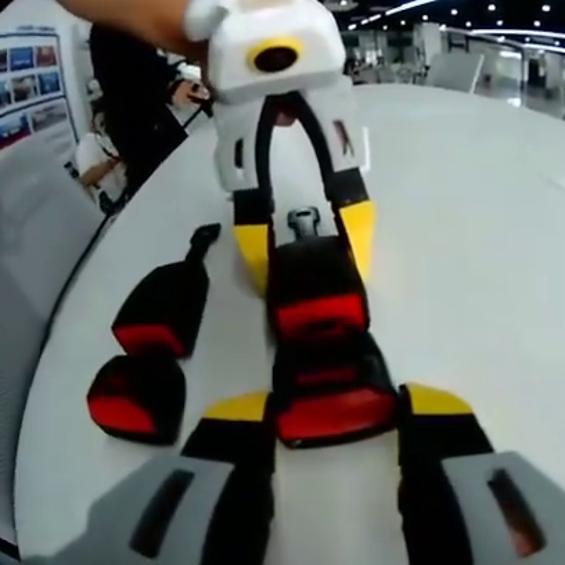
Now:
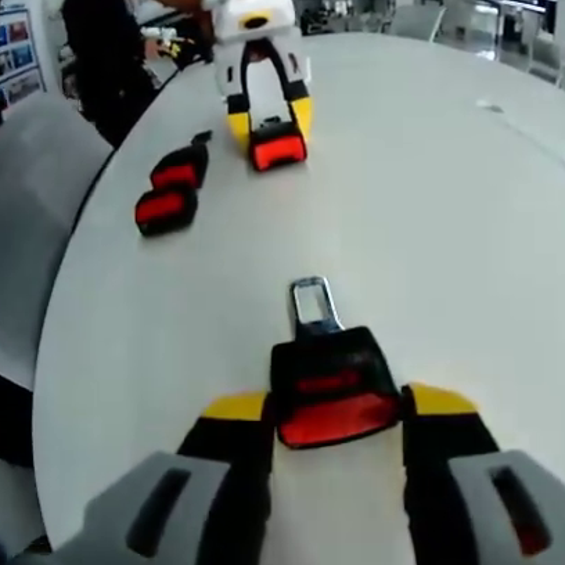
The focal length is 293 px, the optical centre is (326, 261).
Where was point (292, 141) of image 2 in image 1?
[345, 298]
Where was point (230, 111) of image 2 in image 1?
[238, 218]
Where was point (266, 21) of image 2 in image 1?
[295, 57]
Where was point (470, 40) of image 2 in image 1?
[496, 87]
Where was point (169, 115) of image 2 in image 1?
[179, 181]
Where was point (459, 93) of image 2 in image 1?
[535, 168]
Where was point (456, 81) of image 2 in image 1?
[524, 148]
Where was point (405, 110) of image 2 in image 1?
[486, 201]
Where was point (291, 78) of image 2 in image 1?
[338, 164]
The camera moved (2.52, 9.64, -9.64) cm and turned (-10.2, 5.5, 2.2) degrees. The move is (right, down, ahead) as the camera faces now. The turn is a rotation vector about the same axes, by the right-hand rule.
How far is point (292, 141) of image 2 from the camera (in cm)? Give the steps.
In image 1: (345, 298)
Lens distortion: too large to triangulate
Depth by eye ≈ 23.9 cm
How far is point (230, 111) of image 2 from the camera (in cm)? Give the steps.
In image 1: (238, 218)
Lens distortion: too large to triangulate
Depth by eye ≈ 25.1 cm
